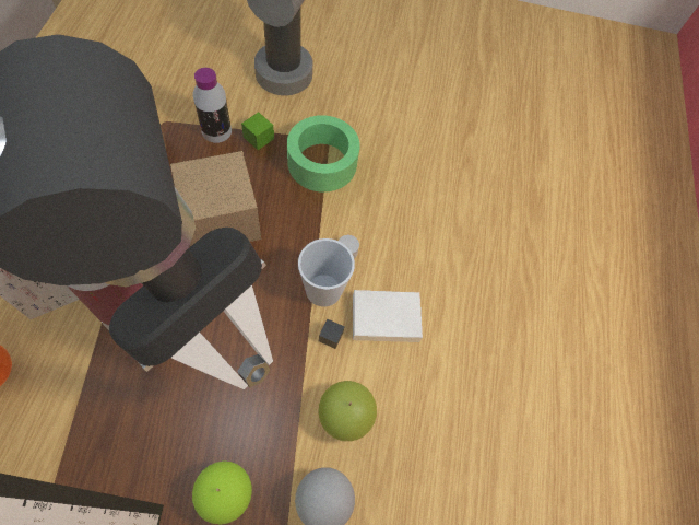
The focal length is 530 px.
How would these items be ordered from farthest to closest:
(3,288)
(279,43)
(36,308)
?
(279,43)
(36,308)
(3,288)

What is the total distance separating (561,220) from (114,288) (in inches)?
25.37

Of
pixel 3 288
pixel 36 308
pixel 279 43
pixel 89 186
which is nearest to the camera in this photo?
pixel 89 186

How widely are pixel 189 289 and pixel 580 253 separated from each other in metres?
0.627

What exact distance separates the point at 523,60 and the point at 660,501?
2.440ft

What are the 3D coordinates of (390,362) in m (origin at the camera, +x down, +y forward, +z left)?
(0.132, 0.705, -0.054)

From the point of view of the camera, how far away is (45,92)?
0.275 m

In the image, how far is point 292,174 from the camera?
0.819 metres

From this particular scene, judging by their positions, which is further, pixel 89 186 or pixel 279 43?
pixel 279 43

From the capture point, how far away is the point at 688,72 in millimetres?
979

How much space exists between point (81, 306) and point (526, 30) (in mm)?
914

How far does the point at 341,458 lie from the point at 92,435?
298 millimetres

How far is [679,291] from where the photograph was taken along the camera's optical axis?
0.791 m

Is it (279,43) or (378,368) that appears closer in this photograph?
(378,368)

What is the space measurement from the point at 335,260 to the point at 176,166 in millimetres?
247

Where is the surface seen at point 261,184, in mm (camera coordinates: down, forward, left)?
(-119, 813, 134)

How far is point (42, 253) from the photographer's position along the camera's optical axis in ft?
0.938

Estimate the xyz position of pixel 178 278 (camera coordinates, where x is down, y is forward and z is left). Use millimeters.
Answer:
(11, 375, 120)

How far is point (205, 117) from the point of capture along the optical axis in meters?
0.791

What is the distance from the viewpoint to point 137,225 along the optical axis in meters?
0.292

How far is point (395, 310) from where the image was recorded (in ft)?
2.352

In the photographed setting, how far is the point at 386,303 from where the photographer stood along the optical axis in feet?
2.362
